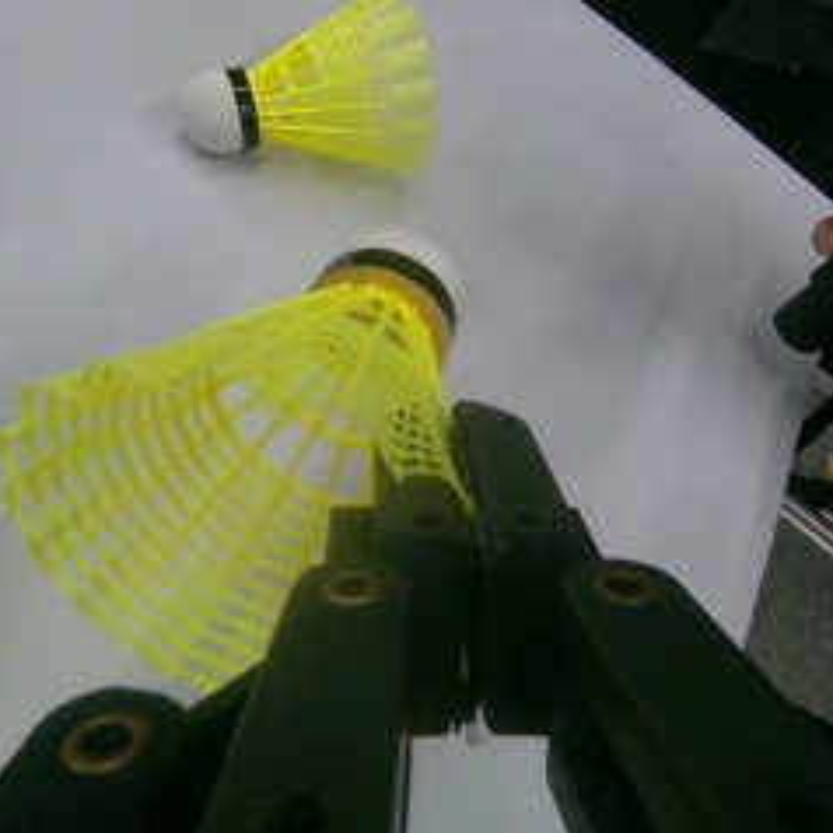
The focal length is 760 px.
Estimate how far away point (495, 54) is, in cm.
37.0
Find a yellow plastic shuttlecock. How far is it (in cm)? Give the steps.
Location: (330, 96)
Edge pixels: (187, 85), (432, 85)
Apparent size = 432 - 187 = 245 px
True size: about 8.1 cm
Depth = focal length * true size / apparent size = 760 * 8.1 / 245 = 25.1 cm
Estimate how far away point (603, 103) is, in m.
0.387
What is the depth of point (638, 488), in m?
0.270
